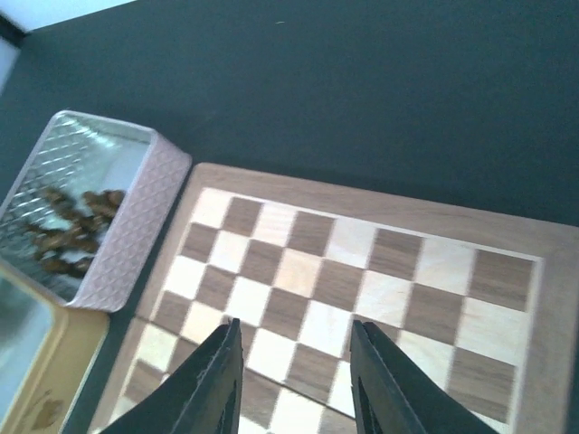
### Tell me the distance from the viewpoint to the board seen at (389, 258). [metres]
The board seen at (389, 258) sits about 0.231m away.

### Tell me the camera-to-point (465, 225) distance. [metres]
The camera is 0.220m from point (465, 225).

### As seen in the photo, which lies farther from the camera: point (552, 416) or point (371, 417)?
Probably point (552, 416).

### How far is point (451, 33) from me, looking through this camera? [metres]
I'd say 0.294m.

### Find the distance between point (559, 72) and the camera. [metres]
About 0.251m.

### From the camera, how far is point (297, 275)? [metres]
Somewhere near 0.251m.

